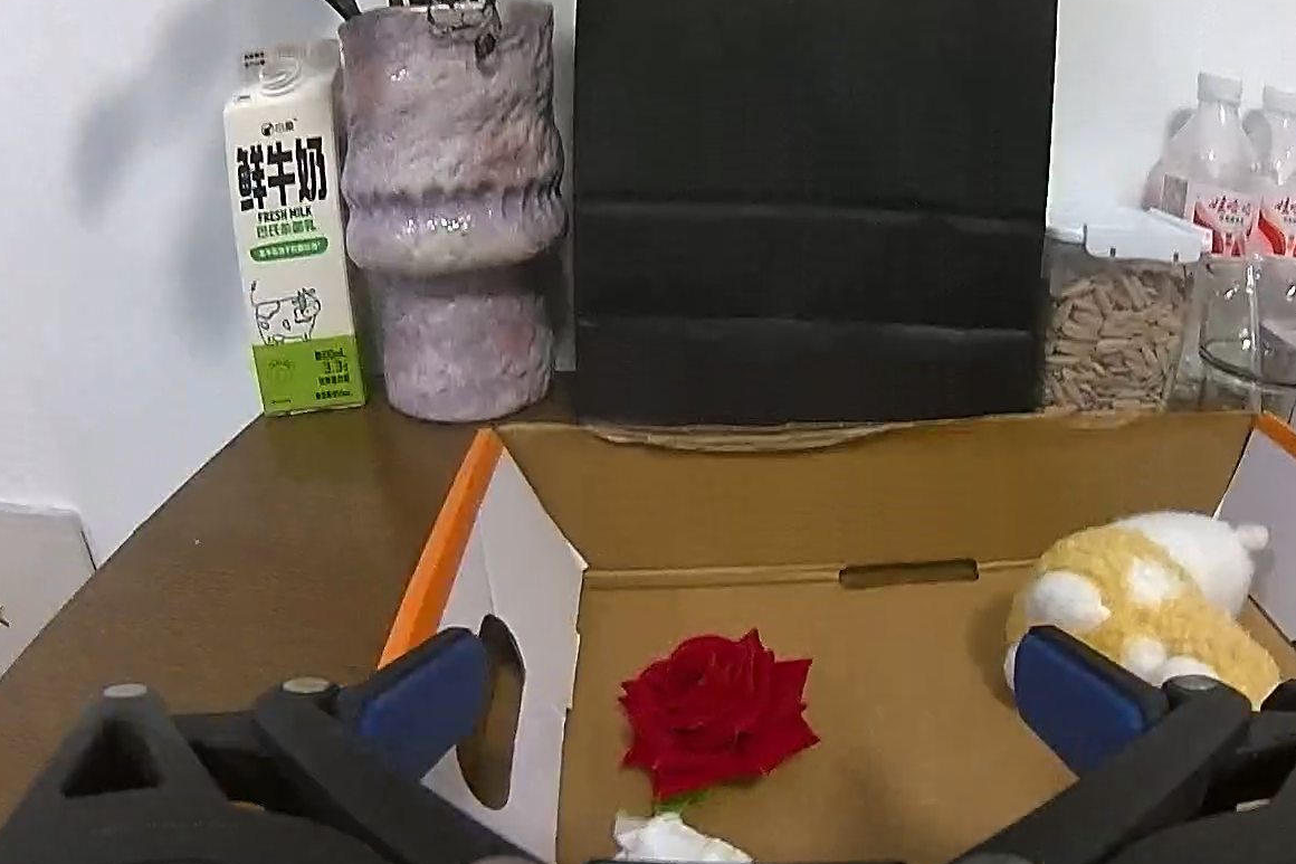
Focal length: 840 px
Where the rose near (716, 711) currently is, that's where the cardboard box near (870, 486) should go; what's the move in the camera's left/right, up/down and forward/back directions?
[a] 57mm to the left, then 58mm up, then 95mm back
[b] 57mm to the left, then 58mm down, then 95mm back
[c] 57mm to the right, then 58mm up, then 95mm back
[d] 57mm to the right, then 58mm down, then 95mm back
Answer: b
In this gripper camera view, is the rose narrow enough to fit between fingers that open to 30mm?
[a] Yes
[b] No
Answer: b
